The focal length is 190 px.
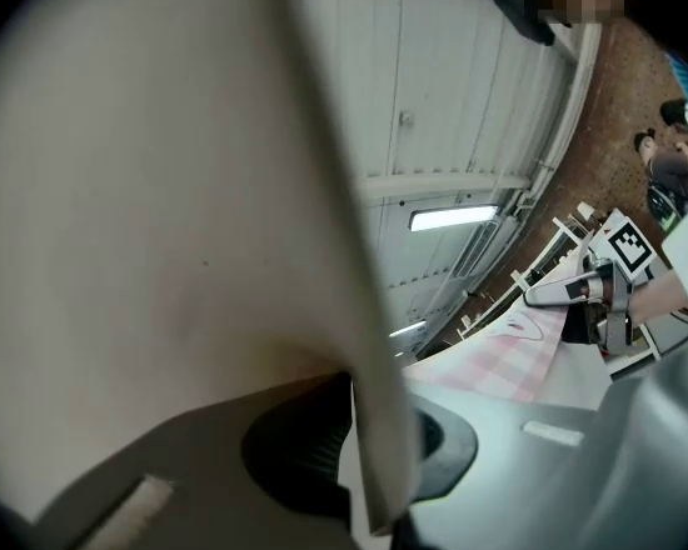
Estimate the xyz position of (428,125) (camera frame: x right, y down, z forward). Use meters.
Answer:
(0.692, -1.256, 1.263)

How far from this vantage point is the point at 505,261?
106.06 inches

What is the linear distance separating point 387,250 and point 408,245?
1.031 ft

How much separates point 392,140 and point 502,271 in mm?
3050

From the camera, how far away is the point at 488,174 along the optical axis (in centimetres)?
175.8

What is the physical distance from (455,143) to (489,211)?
32.65 inches

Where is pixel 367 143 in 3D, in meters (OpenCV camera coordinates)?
(0.173, -1.030, 1.302)

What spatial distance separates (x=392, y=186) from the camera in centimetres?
147.6

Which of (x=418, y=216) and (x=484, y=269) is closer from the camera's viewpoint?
(x=418, y=216)

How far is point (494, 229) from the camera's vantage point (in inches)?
86.76

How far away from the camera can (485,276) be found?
3210mm

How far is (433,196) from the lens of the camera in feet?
6.139

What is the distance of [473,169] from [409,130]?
992 mm

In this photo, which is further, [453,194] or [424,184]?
[453,194]

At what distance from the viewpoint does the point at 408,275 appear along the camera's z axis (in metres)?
2.887

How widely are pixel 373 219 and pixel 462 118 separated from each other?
130.1 centimetres

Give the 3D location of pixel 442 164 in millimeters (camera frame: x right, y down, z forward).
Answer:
(952, -1094, 1581)

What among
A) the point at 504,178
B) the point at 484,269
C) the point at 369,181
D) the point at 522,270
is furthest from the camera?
the point at 484,269

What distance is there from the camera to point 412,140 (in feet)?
4.426

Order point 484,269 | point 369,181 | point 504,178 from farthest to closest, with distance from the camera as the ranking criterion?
1. point 484,269
2. point 504,178
3. point 369,181

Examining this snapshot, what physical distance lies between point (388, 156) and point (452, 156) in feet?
2.358

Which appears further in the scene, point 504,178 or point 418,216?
point 504,178

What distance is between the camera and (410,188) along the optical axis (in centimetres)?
152.3
